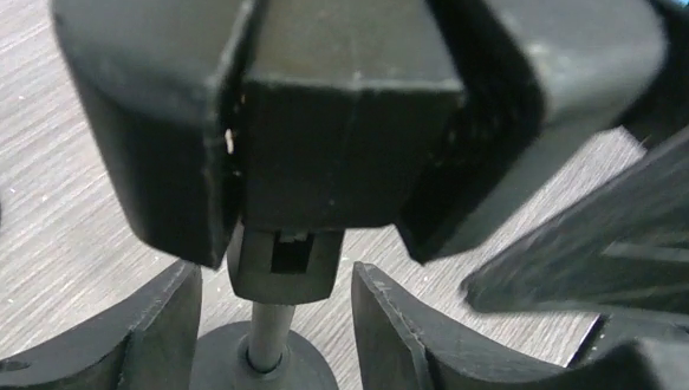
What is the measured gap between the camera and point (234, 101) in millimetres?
47

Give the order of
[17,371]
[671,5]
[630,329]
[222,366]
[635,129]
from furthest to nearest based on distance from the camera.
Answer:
[630,329], [222,366], [635,129], [671,5], [17,371]

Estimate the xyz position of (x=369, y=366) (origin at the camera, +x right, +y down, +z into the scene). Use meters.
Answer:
(0.005, 0.039, 0.117)

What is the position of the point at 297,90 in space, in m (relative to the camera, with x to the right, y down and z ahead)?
(-0.004, -0.010, 0.047)

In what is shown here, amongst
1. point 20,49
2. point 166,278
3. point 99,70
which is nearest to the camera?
point 99,70

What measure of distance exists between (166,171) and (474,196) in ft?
0.108

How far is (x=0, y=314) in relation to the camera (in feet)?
0.983

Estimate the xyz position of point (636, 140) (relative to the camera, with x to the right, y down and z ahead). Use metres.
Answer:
(0.102, -0.019, 0.194)

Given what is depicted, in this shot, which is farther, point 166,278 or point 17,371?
point 166,278

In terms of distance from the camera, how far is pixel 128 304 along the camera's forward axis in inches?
3.99

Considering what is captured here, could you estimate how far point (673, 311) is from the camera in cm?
14.0

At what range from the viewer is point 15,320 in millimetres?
300

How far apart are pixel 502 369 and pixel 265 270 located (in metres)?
0.044

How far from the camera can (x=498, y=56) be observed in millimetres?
50

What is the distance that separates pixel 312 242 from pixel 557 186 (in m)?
0.387

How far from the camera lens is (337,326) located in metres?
0.341

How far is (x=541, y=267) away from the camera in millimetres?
132

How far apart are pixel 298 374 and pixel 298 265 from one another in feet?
0.769

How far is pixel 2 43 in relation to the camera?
0.408 meters

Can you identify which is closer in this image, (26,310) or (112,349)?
(112,349)

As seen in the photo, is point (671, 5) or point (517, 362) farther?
point (671, 5)

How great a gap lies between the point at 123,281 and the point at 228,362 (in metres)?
0.092
